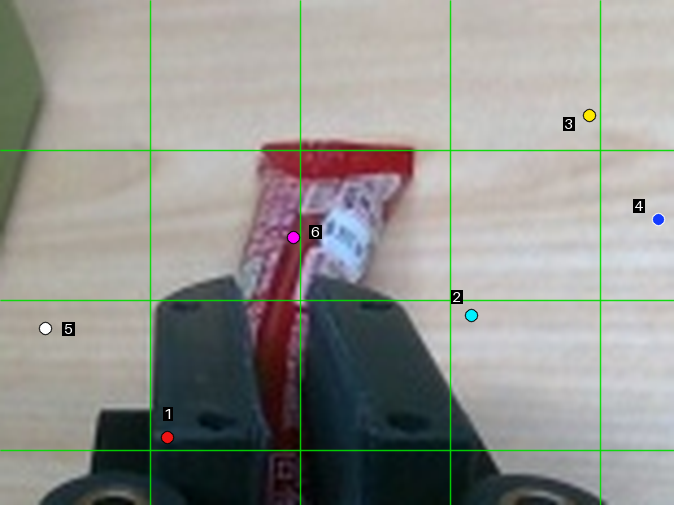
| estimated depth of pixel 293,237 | 144 mm |
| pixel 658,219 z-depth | 163 mm |
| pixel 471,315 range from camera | 153 mm |
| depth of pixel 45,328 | 156 mm |
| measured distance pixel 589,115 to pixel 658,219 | 26 mm |
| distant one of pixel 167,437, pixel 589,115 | pixel 589,115 |
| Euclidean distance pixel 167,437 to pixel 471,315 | 86 mm |
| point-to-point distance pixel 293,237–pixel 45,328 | 47 mm |
